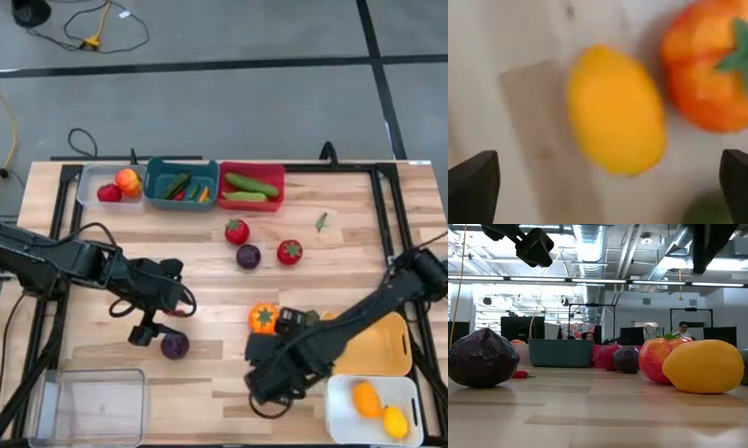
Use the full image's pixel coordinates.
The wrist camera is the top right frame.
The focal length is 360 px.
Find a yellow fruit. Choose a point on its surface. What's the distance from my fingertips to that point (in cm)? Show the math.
Where the fingertips would meet: at (612, 167), depth: about 10.9 cm
Yellow fruit: at (614, 112), depth: about 18.7 cm
Ahead = object depth - fingertip depth = 18.7 - 10.9 = 7.8 cm
Right of the fingertips: about 0.9 cm
Down from the fingertips: about -1.5 cm
Total distance = sqrt(ahead^2 + right^2 + down^2) = sqrt(7.8^2 + 0.9^2 + (-1.5)^2) = 8.0 cm
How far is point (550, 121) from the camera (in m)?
0.231
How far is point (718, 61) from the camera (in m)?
0.178
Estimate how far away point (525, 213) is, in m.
0.237
